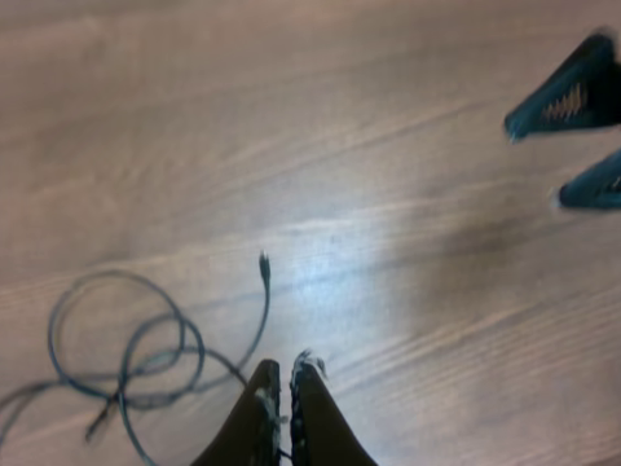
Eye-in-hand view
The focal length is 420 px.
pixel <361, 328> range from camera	0.504 m.
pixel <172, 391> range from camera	0.468 m.
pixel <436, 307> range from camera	0.517 m.
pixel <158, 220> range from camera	0.518 m.
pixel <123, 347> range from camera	0.476 m.
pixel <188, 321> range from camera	0.490 m.
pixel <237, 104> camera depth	0.569 m.
